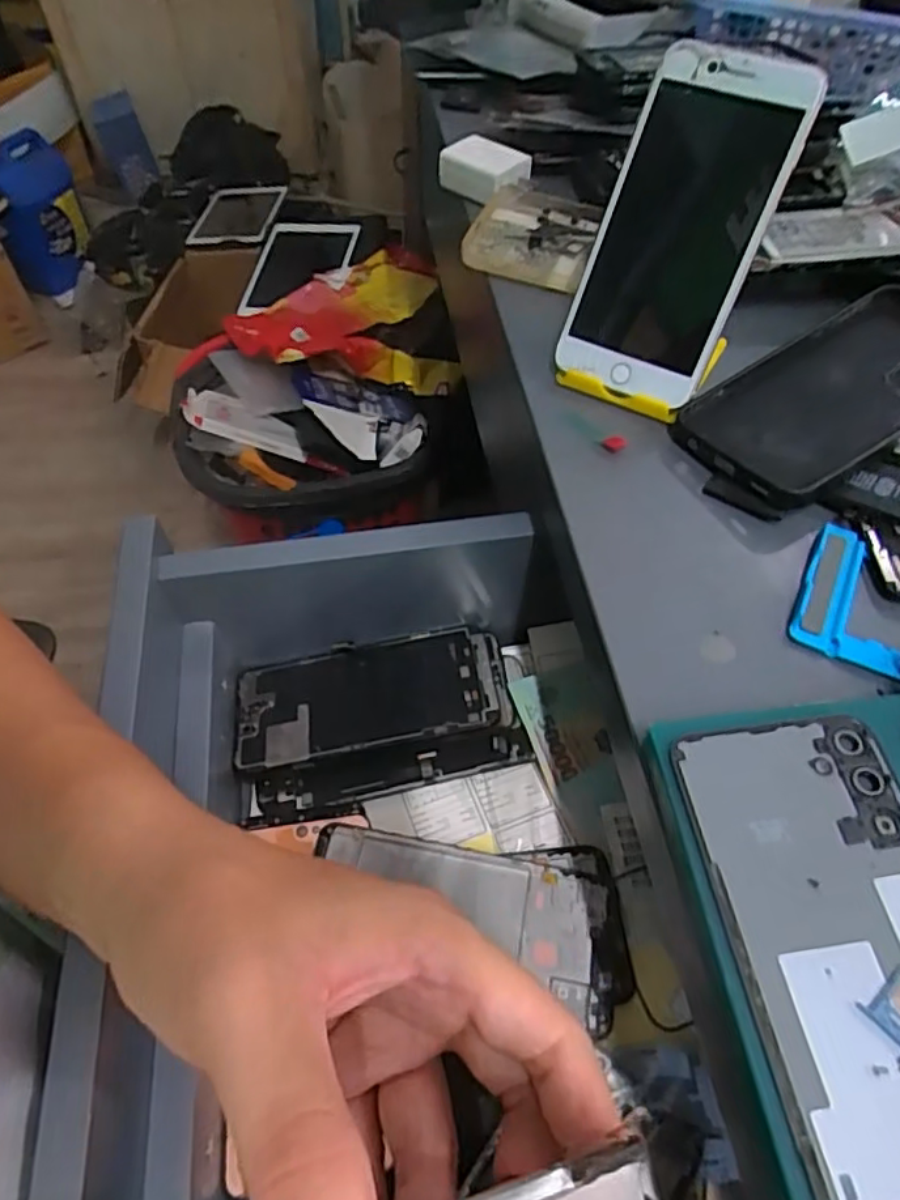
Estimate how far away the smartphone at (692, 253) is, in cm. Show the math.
Edges: (753, 51), (618, 405)
True size across the line of sight: about 18.3 cm
Size in the image = sqrt((753 - 618)^2 + (405 - 51)^2) = 379 px
Focal length: about 740 px
Depth = focal length * true size / size in the image = 740 * 18.3 / 379 = 35.7 cm
